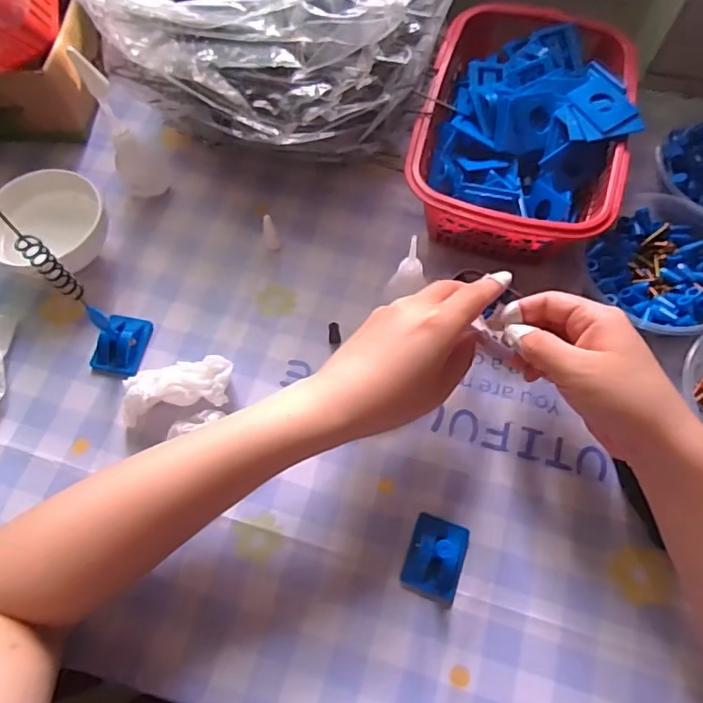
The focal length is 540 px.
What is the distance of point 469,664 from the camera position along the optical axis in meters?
0.32

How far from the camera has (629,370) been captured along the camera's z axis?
28.7cm

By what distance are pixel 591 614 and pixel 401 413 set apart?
0.18 m

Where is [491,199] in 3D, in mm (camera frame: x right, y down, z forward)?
(103, -112, 396)

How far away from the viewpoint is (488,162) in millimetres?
402

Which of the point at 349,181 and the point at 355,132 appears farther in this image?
the point at 349,181

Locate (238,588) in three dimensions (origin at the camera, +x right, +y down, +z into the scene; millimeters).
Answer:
(-72, 151, 343)

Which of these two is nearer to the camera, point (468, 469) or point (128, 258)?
point (468, 469)

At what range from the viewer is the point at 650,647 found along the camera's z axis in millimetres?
320

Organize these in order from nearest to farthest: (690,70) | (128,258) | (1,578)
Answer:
(1,578)
(128,258)
(690,70)

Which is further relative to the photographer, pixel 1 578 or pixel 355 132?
pixel 355 132

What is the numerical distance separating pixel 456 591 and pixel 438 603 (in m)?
0.01

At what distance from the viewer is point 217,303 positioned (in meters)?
0.42

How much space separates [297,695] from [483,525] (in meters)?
0.15

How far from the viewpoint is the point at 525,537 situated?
13.77 inches

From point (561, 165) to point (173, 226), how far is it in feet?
1.02

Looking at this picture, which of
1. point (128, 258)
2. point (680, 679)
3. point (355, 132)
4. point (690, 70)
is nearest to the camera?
point (680, 679)

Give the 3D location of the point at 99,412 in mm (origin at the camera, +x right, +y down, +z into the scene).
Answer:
(-183, 44, 389)

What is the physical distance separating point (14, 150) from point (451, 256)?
0.42 metres

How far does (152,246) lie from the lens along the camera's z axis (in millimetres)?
444

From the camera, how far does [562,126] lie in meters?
0.40

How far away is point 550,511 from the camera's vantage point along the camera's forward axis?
0.36 metres
